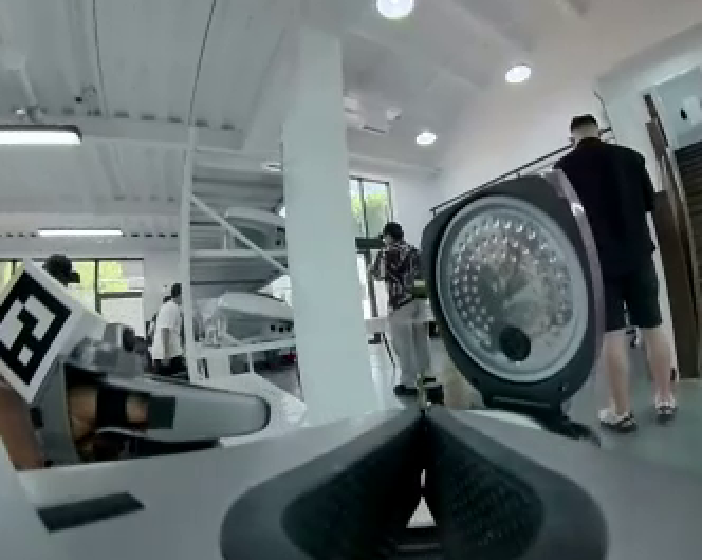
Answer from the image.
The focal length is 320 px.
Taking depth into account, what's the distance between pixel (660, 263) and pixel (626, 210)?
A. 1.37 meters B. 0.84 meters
B.
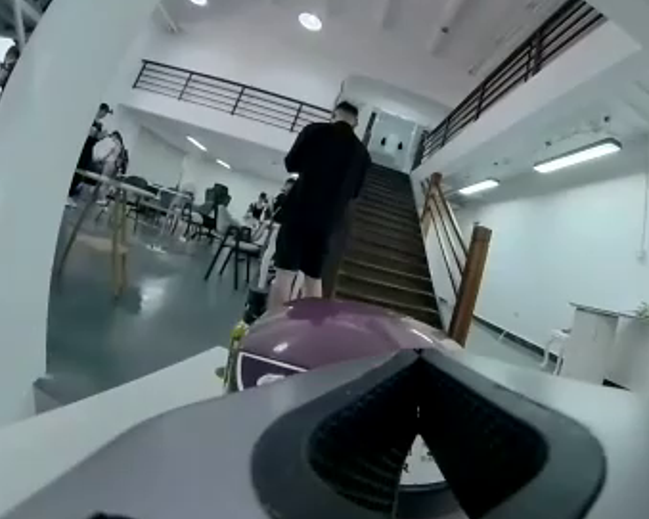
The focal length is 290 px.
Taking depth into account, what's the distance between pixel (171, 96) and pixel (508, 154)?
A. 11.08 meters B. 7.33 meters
B.
